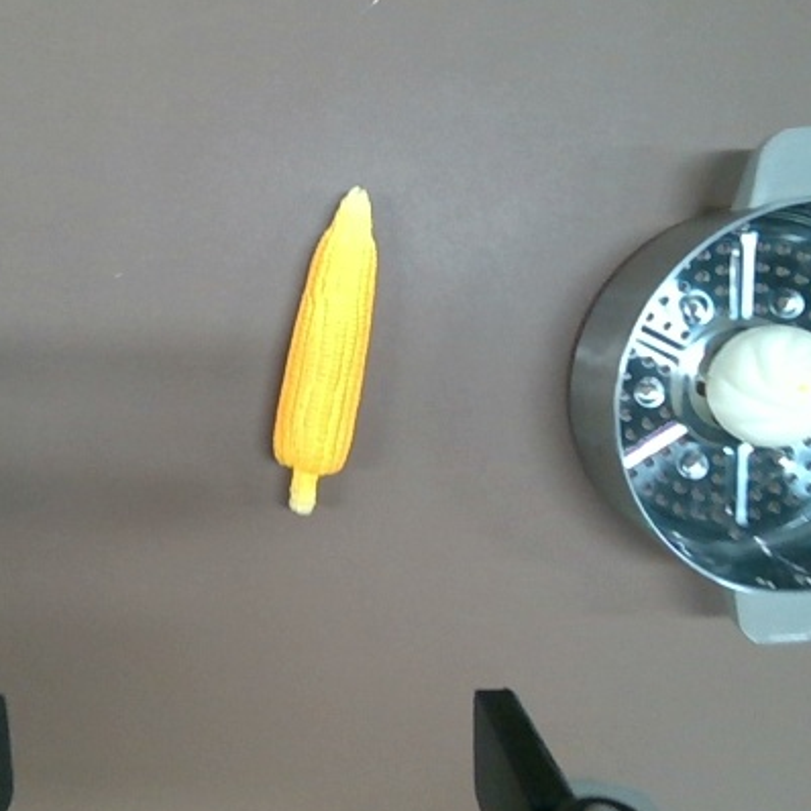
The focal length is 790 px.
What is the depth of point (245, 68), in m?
0.496
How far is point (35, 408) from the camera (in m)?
0.532
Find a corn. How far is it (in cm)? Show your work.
Position in the image: (335, 320)
Edge pixels: (298, 512), (360, 187)
Span in the image = √((360 - 298)² + (512 - 187)²) = 331 px
Physical span ≈ 21.1 cm
Depth = focal length × physical span / span in the image = 790 × 21.1 / 331 = 50.4 cm
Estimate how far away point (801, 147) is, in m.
0.446
